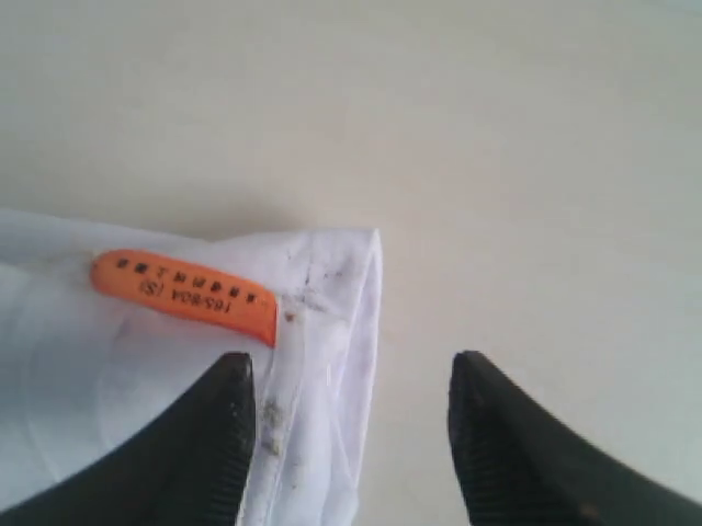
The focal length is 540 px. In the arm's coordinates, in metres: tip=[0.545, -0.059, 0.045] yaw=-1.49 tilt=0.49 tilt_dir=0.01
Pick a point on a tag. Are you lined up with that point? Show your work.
Tag: at (188, 294)
Where the gripper would land: (343, 367)
Offset right in the picture ~ -0.045 m
Offset up in the picture ~ 0.023 m
Picture right, in the arm's axes = (cos(yaw), sin(yaw)) = (cos(-1.49), sin(-1.49)) = (0.081, -0.997)
Picture up, in the arm's axes = (-sin(yaw), cos(yaw)) = (0.997, 0.081)
Move = offset right * picture right + offset up * picture up = -0.045 * (0.081, -0.997) + 0.023 * (0.997, 0.081) = (0.019, 0.047) m
Target = tip + move = (0.545, -0.059) + (0.019, 0.047) = (0.564, -0.012) m
Distance to move = sqrt(0.019**2 + 0.047**2) = 0.051 m
Lined up (within 0.02 m)? 0.051 >= 0.02, so no
